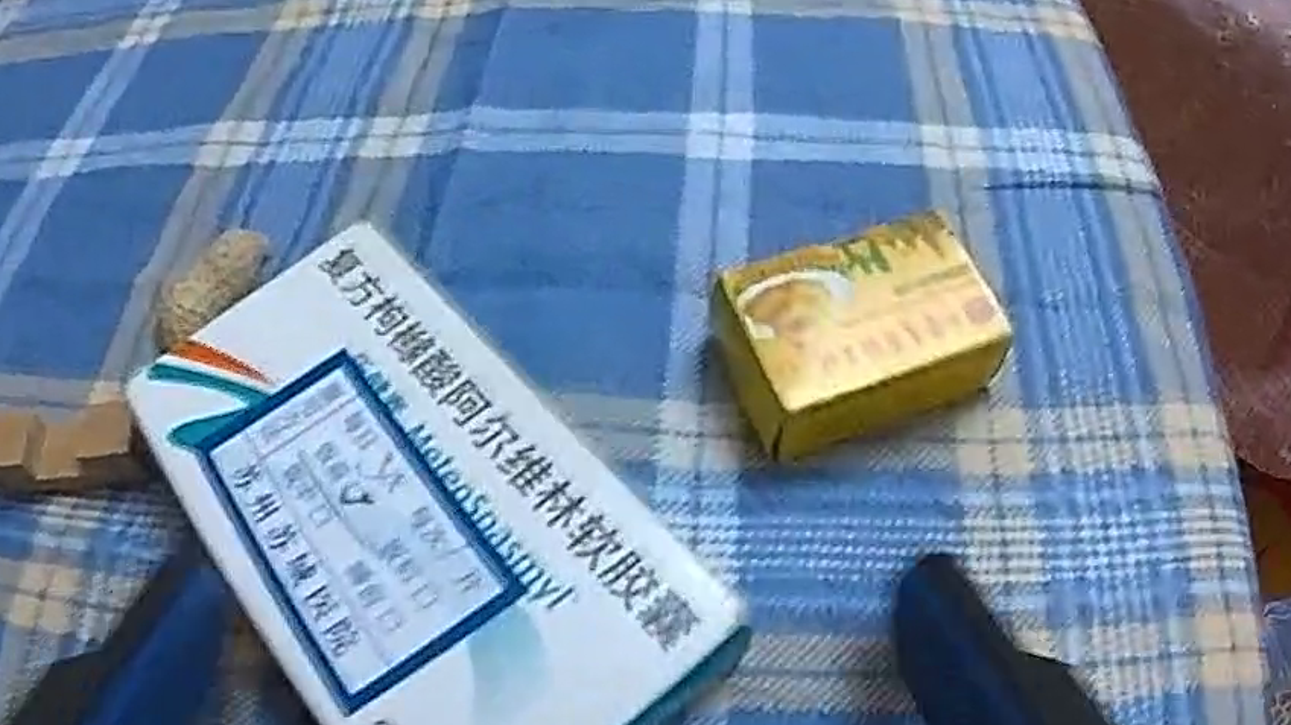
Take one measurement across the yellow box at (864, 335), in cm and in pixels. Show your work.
Real size ≈ 3.0 cm
Edges: (833, 240), (894, 426)
Size in the image = √((894 - 833)² + (426 - 240)²) = 196 px
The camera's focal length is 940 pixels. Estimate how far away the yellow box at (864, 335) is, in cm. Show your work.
Depth = focal length × real size / size in the image = 940 × 3.0 / 196 = 14.4 cm
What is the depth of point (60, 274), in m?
0.179
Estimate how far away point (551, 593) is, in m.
0.110
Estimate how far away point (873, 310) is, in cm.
13.5
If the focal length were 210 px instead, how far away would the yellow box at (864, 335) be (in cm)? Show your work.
Depth = focal length × real size / size in the image = 210 × 3.0 / 196 = 3.2 cm
